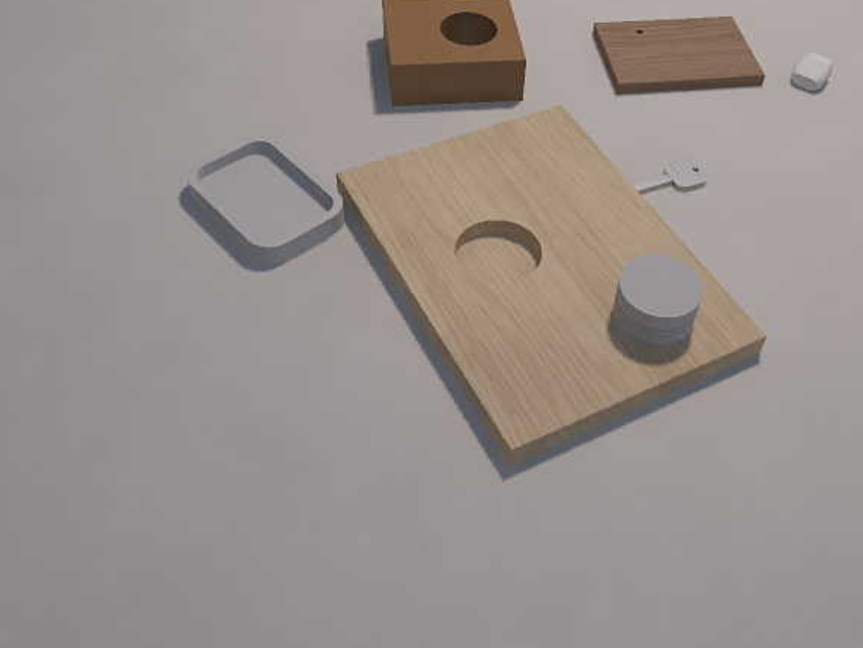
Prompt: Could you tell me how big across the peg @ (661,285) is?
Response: 4.3 cm

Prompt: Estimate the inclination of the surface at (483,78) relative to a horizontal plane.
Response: 90°

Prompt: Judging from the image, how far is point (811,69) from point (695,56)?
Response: 7.9 cm

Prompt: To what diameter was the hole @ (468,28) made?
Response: 3.7 cm

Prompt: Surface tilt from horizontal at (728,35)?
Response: 0°

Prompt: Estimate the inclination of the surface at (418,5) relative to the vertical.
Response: 90°

